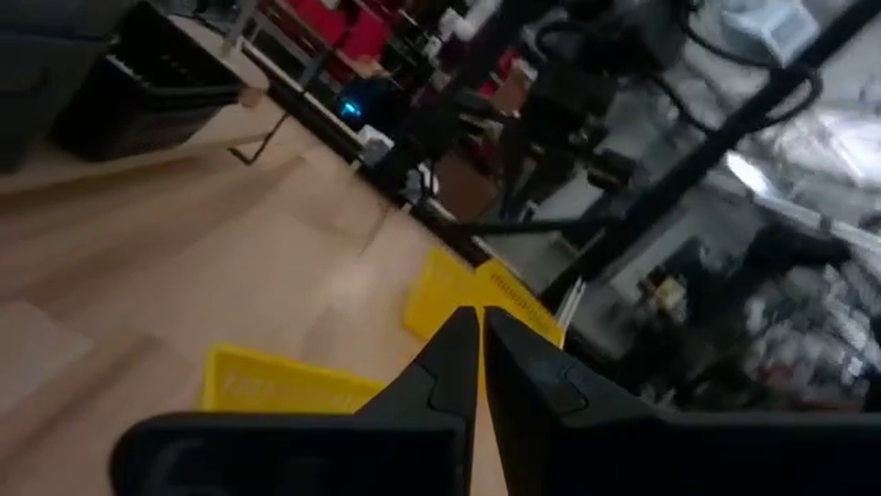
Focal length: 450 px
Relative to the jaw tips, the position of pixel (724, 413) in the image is lower.
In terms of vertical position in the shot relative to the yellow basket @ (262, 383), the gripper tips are further up.
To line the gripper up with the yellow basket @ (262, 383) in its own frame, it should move 0.103 metres left and 0.085 metres down.
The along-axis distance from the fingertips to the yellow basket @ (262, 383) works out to 0.093 metres.
